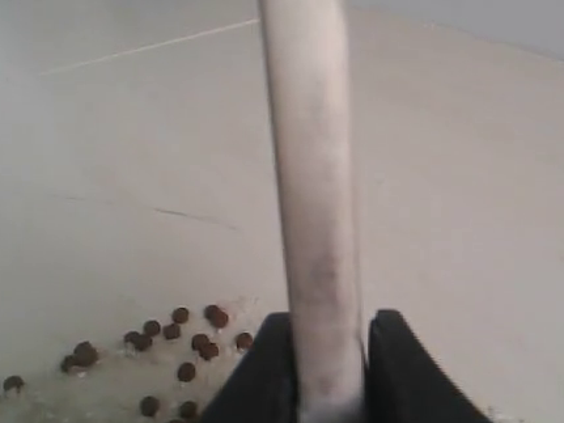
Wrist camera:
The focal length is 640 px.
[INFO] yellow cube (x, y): No yellow cube in this image.
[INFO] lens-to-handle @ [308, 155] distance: 8.3 centimeters.
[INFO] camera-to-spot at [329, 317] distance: 9.1 centimeters.
